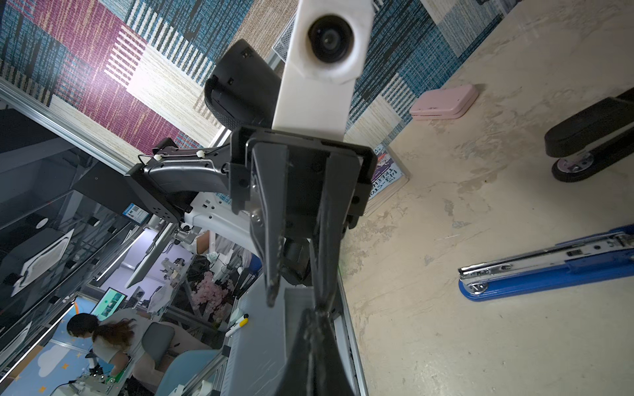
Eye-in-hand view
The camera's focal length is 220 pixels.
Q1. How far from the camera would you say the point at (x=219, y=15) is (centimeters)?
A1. 56.4 centimeters

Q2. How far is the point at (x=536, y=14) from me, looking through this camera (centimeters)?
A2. 46.8 centimeters

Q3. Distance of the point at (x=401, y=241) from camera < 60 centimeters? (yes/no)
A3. Yes

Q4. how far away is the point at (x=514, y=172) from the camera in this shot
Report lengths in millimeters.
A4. 325 millimeters

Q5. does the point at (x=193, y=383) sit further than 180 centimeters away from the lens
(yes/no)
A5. No

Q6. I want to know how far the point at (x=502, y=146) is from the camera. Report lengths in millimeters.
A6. 363 millimeters

